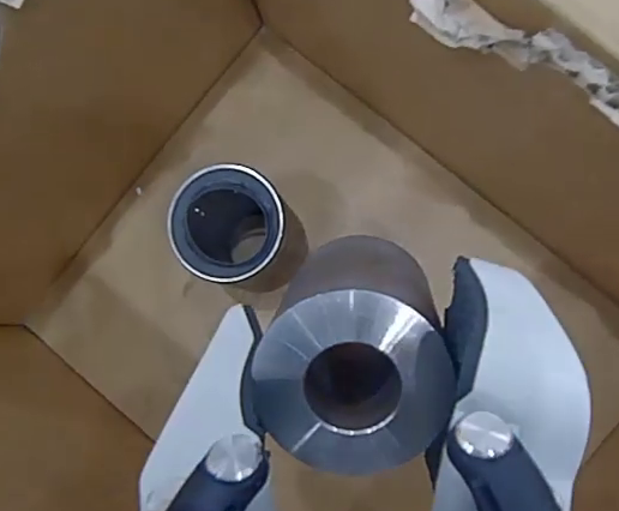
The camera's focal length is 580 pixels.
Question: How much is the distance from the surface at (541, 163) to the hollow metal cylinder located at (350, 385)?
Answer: 150 millimeters

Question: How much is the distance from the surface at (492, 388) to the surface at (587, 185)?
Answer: 144 millimeters

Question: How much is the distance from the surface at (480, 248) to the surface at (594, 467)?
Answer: 127 millimeters

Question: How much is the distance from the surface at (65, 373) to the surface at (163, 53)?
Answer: 173 millimeters

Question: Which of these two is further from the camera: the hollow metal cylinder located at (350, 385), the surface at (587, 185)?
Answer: The surface at (587, 185)

